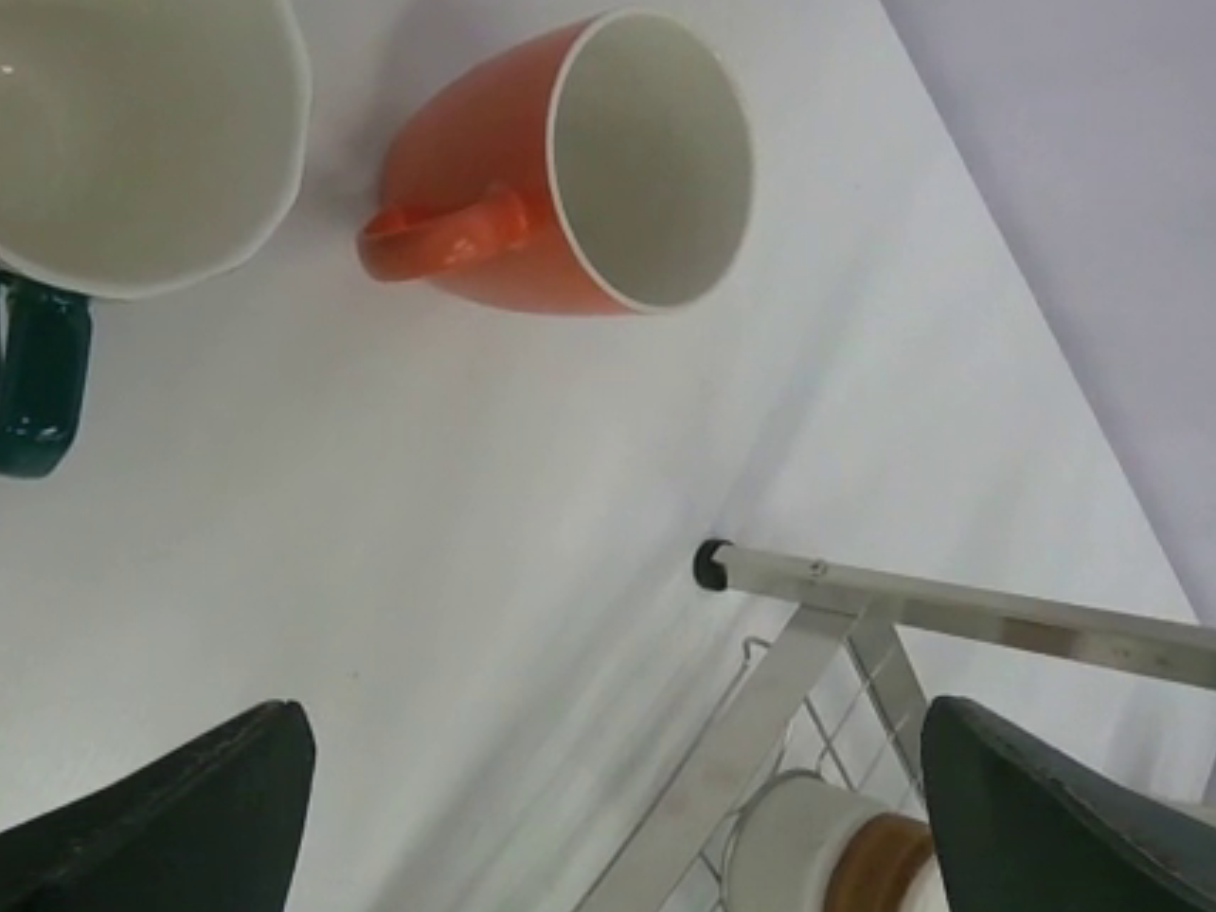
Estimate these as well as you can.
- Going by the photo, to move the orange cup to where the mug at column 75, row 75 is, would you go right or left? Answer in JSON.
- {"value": "left"}
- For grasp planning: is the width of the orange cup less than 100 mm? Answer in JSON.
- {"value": true}
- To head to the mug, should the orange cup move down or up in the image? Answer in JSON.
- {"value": "up"}
